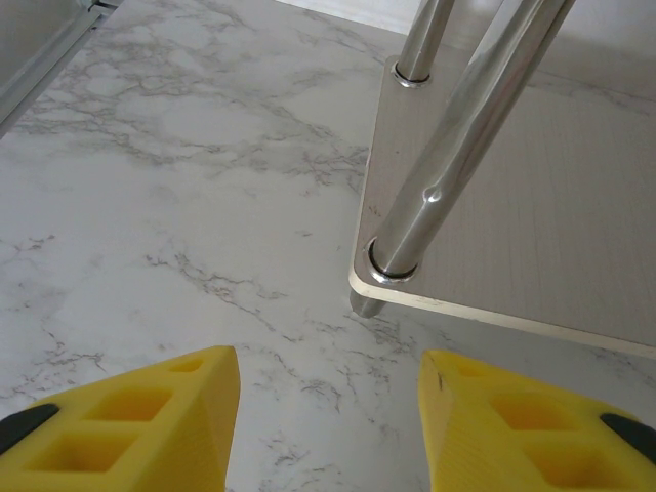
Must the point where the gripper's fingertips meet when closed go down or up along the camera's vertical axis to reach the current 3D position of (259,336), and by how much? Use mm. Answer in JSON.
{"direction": "down", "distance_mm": 29}

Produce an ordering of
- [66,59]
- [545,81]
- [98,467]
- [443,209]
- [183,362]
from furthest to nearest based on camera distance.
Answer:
1. [545,81]
2. [66,59]
3. [443,209]
4. [183,362]
5. [98,467]

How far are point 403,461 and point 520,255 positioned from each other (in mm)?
137

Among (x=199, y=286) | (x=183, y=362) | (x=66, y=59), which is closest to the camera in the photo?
(x=183, y=362)

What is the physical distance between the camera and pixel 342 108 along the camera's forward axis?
1.199ft

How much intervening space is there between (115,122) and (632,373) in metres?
0.43

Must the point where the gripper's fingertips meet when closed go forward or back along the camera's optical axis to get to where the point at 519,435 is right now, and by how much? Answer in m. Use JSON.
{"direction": "back", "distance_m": 0.037}

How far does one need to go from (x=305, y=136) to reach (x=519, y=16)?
25.7 cm

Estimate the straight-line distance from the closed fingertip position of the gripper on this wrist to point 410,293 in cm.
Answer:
12.3

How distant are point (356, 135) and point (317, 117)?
39 mm

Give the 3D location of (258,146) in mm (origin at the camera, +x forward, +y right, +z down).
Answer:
(330, -56, -81)

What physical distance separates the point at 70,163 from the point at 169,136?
75mm

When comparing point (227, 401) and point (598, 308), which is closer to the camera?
point (227, 401)

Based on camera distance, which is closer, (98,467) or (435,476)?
(98,467)

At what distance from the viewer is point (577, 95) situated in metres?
0.42

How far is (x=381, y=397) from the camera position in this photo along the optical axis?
0.806 feet

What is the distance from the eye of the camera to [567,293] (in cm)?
22.4

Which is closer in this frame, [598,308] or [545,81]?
[598,308]

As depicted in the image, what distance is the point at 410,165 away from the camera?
0.26 m

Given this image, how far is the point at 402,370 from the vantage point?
0.26 m

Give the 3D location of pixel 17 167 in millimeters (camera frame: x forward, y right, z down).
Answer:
(290, -225, -56)

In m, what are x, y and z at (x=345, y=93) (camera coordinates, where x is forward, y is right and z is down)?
(0.375, 0.018, -0.141)

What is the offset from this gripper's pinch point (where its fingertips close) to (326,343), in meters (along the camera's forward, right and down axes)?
(0.162, -0.001, 0.034)

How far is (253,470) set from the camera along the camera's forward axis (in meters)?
0.22

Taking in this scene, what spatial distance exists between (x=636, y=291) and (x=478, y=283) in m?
0.10

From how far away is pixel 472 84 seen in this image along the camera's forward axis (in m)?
0.12

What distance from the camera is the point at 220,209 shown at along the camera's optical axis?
29.6 centimetres
